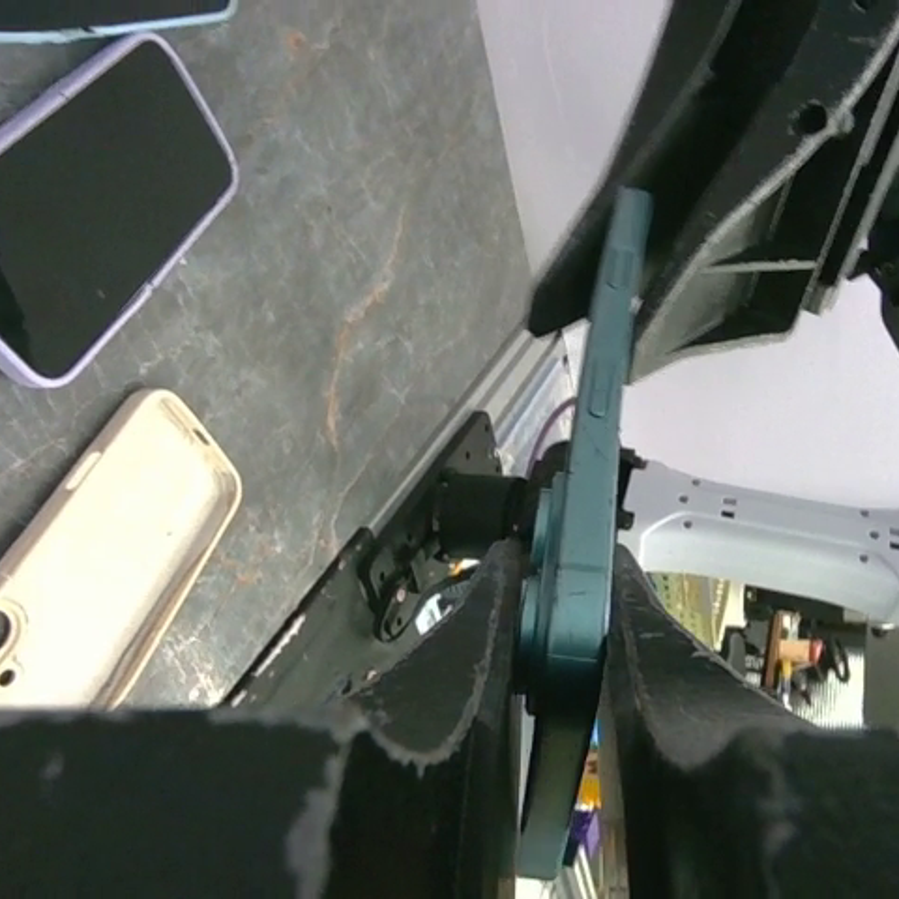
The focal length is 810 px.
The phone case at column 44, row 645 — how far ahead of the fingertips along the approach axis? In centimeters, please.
5.8 cm
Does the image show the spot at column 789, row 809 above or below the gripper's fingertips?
Below
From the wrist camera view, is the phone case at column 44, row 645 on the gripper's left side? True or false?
True
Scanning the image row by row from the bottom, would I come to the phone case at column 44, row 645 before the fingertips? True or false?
True
